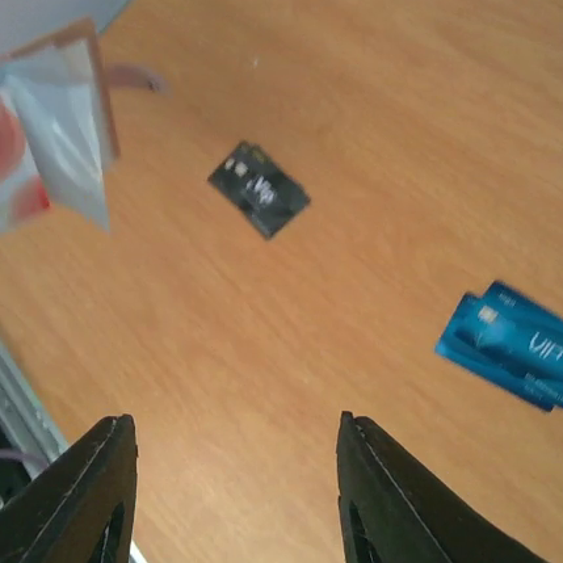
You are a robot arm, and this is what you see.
What's the lateral misalignment of the blue card at <459, 345> relative to the jaws?
=> For the blue card at <459, 345>: 16.6cm right.
How deep is the blue card at <459, 345> relative to the fingertips, in the gripper's pointing direction?
=> Estimated 24.7cm.
